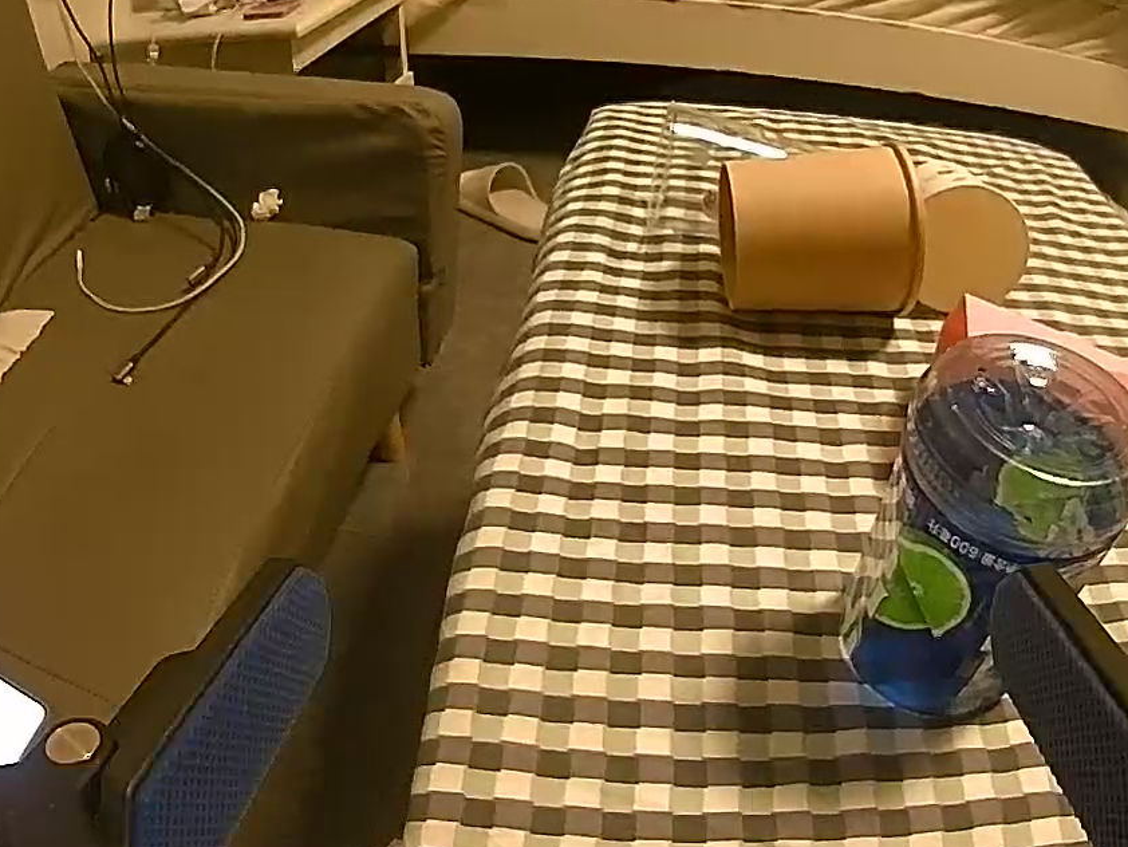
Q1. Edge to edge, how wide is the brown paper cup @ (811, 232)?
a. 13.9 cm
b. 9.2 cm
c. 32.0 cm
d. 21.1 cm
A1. b

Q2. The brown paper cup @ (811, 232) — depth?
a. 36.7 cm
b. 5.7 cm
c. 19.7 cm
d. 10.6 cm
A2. a

